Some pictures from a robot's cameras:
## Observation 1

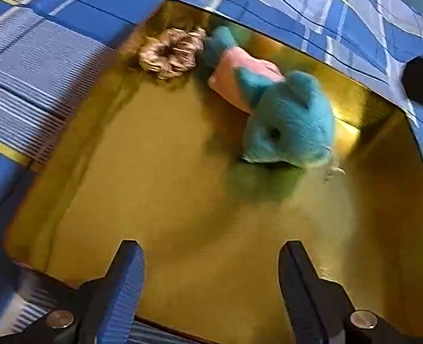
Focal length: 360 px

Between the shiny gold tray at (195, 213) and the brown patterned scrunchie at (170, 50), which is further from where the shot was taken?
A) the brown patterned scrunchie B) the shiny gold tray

A)

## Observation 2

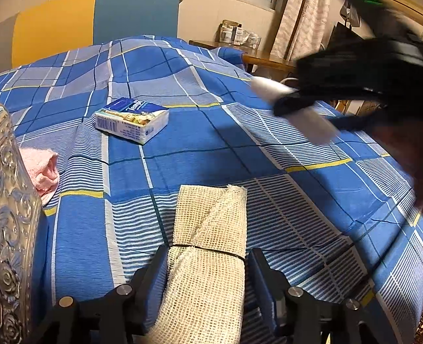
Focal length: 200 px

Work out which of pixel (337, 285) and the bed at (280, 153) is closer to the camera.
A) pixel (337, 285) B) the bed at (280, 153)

A)

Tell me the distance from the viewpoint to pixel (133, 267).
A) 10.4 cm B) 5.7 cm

A)

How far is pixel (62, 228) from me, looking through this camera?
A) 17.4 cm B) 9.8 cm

B)

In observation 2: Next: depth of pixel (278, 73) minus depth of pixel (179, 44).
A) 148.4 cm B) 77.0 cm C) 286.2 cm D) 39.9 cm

D)

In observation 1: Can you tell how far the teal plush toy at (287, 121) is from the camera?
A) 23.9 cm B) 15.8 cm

A)

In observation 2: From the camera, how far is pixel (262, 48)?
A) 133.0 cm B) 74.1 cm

A)

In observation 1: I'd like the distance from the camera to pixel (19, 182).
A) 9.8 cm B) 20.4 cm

B)

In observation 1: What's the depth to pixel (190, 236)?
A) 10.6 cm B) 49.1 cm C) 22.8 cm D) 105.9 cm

C)

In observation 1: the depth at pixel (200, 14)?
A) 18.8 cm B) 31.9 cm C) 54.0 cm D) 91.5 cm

B)

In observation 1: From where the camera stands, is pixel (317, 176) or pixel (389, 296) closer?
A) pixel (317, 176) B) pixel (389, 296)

B)

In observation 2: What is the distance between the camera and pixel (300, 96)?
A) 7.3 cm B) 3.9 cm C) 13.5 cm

C)

